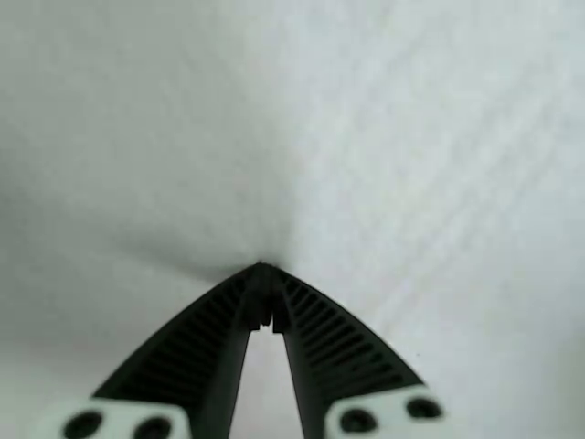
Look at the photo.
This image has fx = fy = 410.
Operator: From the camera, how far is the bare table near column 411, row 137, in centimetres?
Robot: 12.5cm
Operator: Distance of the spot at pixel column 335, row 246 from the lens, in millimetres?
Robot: 145mm
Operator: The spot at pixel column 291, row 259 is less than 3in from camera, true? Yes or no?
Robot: no
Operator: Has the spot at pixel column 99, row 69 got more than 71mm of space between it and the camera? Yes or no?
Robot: yes
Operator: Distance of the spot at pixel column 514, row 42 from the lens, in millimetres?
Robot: 115mm
